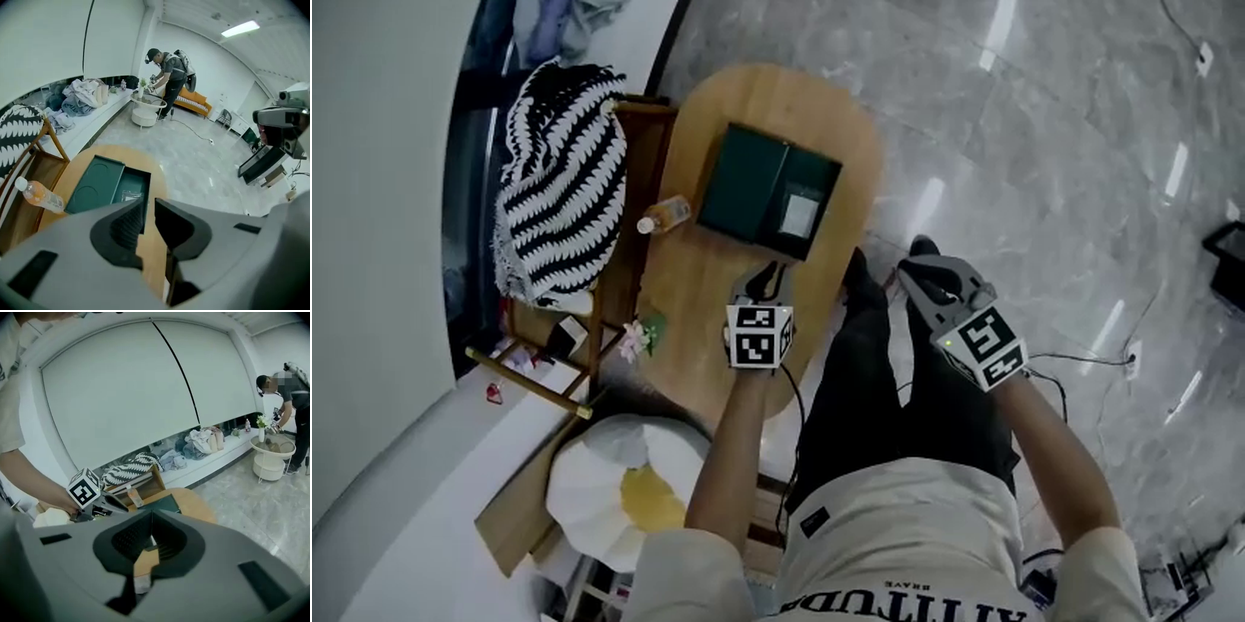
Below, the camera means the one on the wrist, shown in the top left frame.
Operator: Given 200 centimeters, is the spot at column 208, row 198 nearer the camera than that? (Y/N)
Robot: Y
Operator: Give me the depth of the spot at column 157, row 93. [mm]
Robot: 3048 millimeters
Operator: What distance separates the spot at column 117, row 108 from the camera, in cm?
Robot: 143.1 centimeters
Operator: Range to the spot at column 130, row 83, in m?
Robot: 1.741 meters
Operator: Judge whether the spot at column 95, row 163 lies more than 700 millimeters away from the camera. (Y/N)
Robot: N
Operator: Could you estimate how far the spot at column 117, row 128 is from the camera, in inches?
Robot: 52.0 inches
